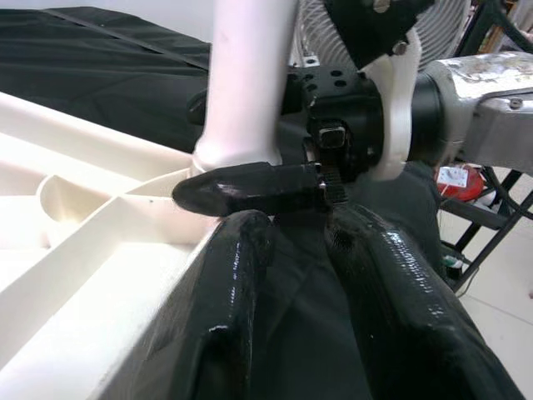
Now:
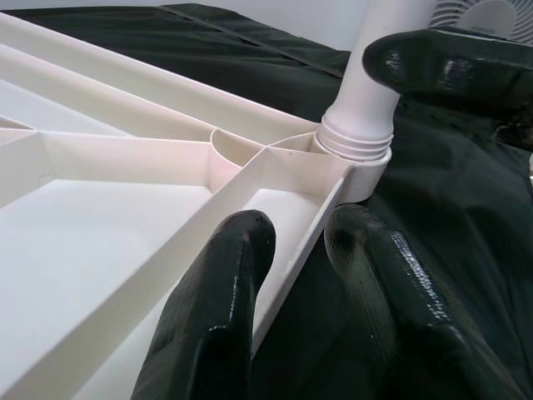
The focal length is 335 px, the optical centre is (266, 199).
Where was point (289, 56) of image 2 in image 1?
[194, 64]
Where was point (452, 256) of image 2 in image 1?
hidden
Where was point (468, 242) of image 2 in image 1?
hidden
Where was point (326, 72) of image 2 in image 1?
hidden
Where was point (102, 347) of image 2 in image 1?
out of view
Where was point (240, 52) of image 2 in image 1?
[136, 62]
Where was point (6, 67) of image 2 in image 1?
out of view
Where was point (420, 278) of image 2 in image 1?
on the gripper
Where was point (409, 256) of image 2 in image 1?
on the gripper
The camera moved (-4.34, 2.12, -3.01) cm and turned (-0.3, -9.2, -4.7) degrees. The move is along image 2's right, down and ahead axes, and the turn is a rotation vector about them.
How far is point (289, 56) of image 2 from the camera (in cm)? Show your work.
Same point in image 1: (194, 64)
Lens distortion: small
Corrected for the turn = (194, 64) rotated by (0.3, 9.2, 4.7) degrees = (260, 61)
Parallax in x = 260 - 289 = -29 px
Pixels from centre = 260 - 266 = -6 px
Depth = (focal length * move right - pixels from centre * move ahead) / parallax = (335 * (-4.34) - (-6) * (-3.01)) / (-29) = (-1453.9 - 18.06) / (-29) = -1471.96 / (-29) = 50.8 cm
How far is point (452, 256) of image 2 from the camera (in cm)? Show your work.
Same point in image 1: hidden, so can't triangulate
Depth ~ 21.2 cm
